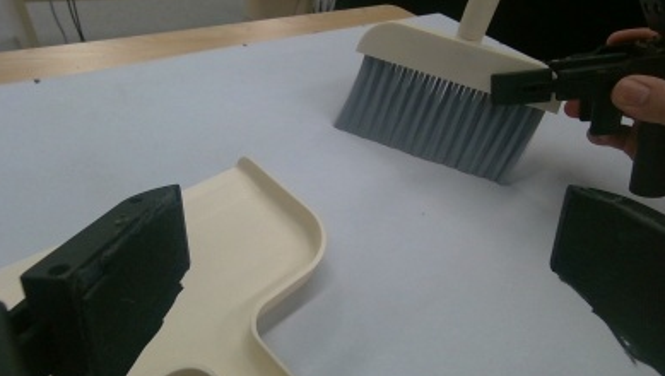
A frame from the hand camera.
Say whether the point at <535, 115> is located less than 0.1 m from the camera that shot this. no
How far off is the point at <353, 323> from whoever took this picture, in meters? 0.197 m
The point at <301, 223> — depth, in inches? 9.0 in
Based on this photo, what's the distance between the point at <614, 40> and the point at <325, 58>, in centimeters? 27.1 cm
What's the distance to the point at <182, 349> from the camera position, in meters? 0.168 m
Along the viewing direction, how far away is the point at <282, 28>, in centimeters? 52.7 cm
